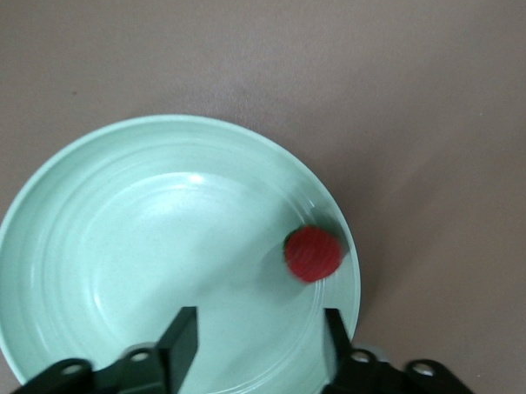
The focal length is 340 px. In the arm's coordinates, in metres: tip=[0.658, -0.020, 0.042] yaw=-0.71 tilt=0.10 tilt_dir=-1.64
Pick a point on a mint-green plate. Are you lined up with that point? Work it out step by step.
Mint-green plate: pixel (159, 214)
Spot straight below the gripper: (259, 287)
Offset right in the picture: about -0.057 m
Offset up in the picture: about 0.047 m
Picture right, in the arm's axes = (cos(yaw), sin(yaw)) = (cos(-0.71), sin(-0.71)) = (0.758, -0.652)
Picture up, in the arm's axes = (-sin(yaw), cos(yaw)) = (0.652, 0.758)
Move = offset right * picture right + offset up * picture up = -0.057 * (0.758, -0.652) + 0.047 * (0.652, 0.758) = (-0.013, 0.073) m
Goal = tip + move = (0.658, -0.020) + (-0.013, 0.073) = (0.645, 0.053) m
Length of the move = sqrt((-0.013)^2 + 0.073^2) = 0.074 m
Lined up (within 0.02 m)? 0.074 >= 0.02, so no
